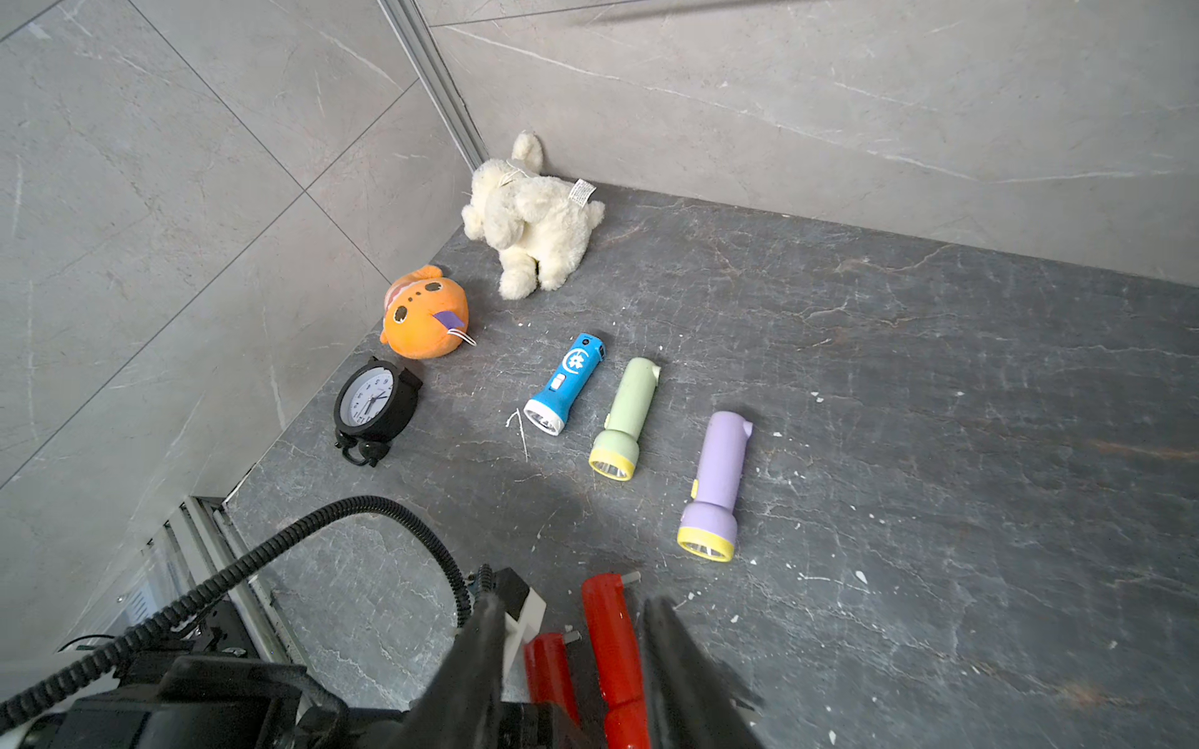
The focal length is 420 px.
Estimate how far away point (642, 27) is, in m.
0.463
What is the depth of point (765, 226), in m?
0.523
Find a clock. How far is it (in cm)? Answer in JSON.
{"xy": [376, 399], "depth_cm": 56.5}
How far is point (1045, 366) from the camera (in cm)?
35.3
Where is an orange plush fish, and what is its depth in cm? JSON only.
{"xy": [426, 318], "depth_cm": 53.2}
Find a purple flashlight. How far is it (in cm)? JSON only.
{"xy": [709, 523], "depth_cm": 34.3}
